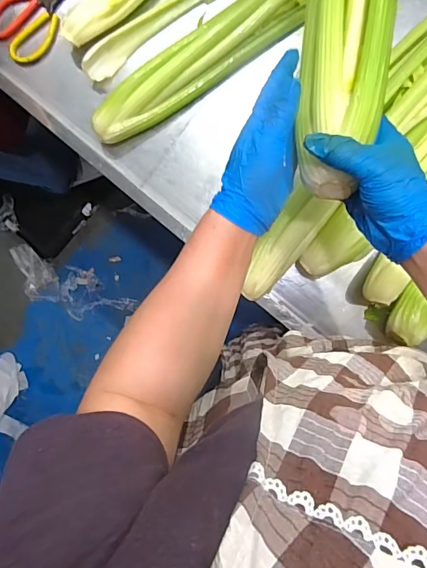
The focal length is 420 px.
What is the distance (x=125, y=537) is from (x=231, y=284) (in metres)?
0.240

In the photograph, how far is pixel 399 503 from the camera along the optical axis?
8.41 inches

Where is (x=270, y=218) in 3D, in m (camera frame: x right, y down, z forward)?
(0.055, -0.063, 0.408)

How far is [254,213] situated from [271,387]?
6.96 inches

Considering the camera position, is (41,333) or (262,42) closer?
(262,42)

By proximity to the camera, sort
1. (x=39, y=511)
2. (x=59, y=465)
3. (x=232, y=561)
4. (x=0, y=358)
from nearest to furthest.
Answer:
(x=232, y=561)
(x=39, y=511)
(x=59, y=465)
(x=0, y=358)

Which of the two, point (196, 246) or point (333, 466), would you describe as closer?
point (333, 466)

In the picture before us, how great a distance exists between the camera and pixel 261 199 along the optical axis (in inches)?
15.48

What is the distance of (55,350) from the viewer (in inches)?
59.87

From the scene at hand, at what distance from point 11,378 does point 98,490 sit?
1.432 metres

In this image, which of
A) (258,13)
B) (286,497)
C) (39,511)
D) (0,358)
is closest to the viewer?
(286,497)

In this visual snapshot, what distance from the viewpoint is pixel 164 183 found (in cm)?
61.3

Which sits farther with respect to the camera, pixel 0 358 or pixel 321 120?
pixel 0 358

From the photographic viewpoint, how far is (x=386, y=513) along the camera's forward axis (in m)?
0.208

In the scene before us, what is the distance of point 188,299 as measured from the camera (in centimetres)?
38.3

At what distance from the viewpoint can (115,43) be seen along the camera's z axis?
59.5cm

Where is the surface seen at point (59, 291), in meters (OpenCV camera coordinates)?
(-0.533, 0.025, 1.482)

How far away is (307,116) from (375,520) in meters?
0.328

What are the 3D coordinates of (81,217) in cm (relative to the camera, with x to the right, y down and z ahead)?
(-44.3, -22.4, 143.0)

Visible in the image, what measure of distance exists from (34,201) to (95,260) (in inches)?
10.69

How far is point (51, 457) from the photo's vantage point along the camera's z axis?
28.7cm

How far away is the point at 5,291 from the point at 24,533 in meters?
1.432

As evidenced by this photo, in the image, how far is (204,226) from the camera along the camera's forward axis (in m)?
0.392
